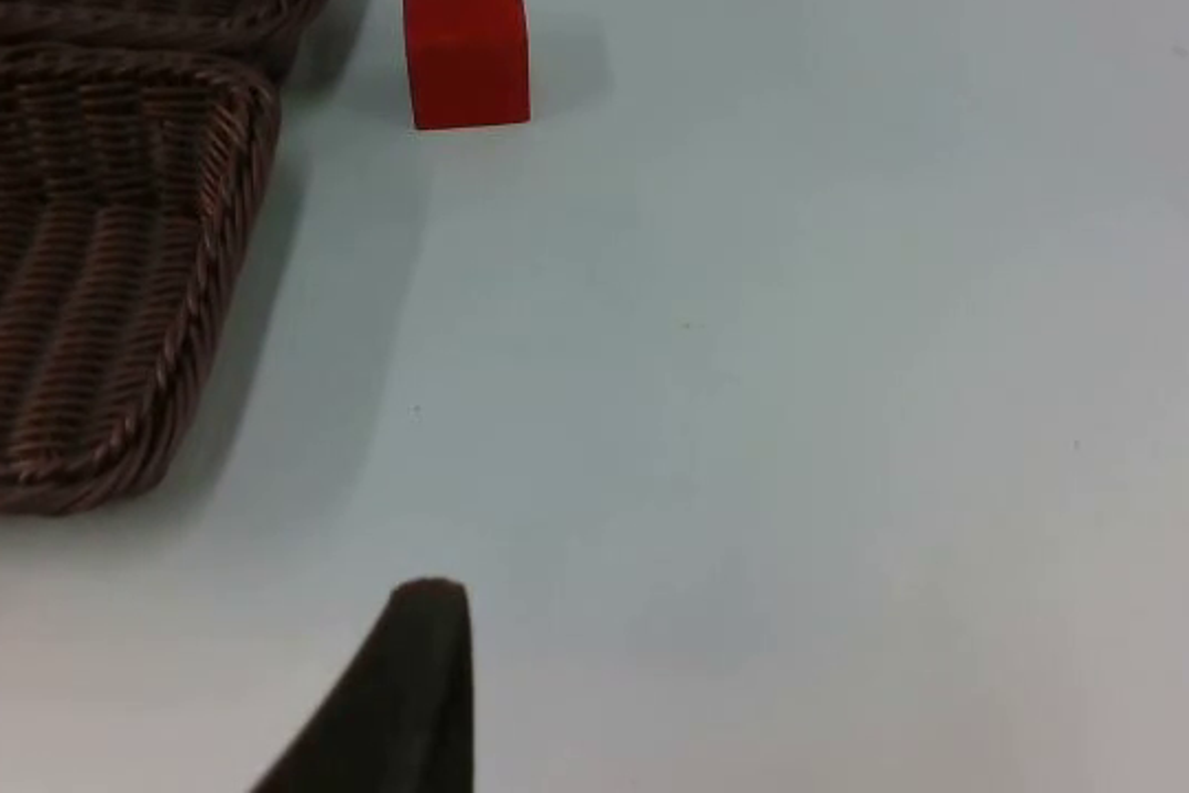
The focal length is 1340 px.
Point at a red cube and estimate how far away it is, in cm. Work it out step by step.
Position in the image: (465, 45)
Endpoints: (407, 49), (528, 42)
Size in pixels = √((528 - 407)² + (49 - 42)²) = 121 px
Physical size ≈ 4.9 cm
Depth = focal length · physical size / size in pixels = 1340 · 4.9 / 121 = 54.3 cm
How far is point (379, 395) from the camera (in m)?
0.484
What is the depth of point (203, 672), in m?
0.418
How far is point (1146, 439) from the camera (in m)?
0.461
